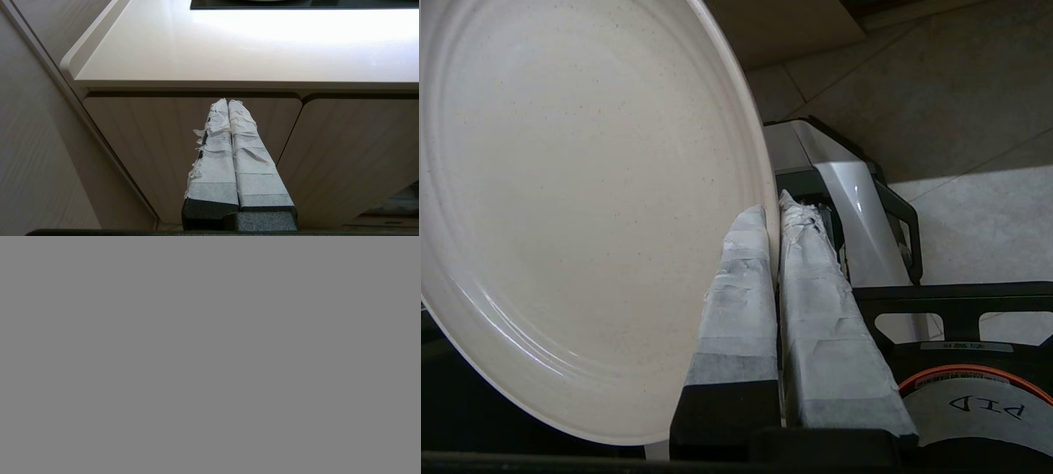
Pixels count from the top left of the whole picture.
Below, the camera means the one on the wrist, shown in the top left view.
**distance camera the cabinet door at pixel column 157, row 137
Use cm. Leave out the unit.**
45.9

**Could you estimate how far the point at column 32, row 64 is from the camera (cm)? Leave out the unit.**
33.8

**How far is the point at column 407, row 201 from where the picture was taken (cm)? Leave out the unit.**
88.8

**Estimate how far from the lens the point at column 353, row 78 is. Use cm. Leave out the unit.**
34.9

**Using depth, how far is the cabinet door at pixel column 157, row 137 from the point at column 107, row 200 (cm)? Leave out the unit.**
27.2

**Of the point at column 107, row 200 and the point at column 228, row 71, which sits deeper in the scene?**
point at column 107, row 200

**depth from camera for the point at column 312, row 48
Use cm. Leave out the unit.**
39.9

**distance the point at column 353, row 78 and the point at column 228, row 71
Use cm. Leave out the unit.**
20.8

